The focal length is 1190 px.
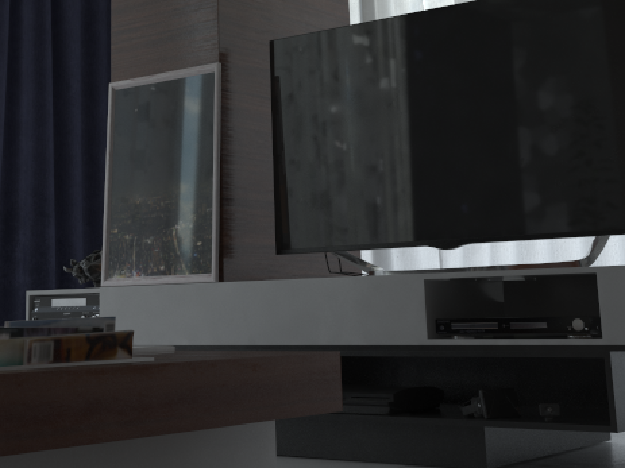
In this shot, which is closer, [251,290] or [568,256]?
[251,290]

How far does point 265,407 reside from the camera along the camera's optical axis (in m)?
1.99

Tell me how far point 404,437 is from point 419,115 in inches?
36.0

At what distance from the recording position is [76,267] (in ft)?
14.7

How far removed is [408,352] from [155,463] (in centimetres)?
157

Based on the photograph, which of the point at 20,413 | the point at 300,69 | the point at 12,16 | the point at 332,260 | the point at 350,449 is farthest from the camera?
the point at 12,16

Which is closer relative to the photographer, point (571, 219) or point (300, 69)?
point (571, 219)

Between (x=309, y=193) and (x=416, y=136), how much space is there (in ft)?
1.37

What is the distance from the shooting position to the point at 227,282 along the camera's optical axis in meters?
3.74

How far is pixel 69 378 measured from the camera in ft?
5.38

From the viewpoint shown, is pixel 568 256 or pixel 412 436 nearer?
pixel 412 436

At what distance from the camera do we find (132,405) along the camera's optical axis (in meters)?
1.74

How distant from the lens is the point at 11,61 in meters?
5.31

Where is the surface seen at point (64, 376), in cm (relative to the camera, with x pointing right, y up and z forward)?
(-33, -19, 163)

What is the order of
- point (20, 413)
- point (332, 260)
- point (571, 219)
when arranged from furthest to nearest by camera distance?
1. point (332, 260)
2. point (571, 219)
3. point (20, 413)

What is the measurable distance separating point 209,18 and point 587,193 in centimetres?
136

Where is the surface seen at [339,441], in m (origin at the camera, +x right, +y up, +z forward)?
(0.07, -0.58, 3.55)

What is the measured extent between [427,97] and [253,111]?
68cm

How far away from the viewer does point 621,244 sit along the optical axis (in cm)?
467

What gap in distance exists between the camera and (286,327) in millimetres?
3600

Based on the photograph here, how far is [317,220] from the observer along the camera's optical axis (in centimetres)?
380

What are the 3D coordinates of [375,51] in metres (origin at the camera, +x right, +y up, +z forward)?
(0.20, 0.56, 3.69)

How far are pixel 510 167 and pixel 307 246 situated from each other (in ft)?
2.41
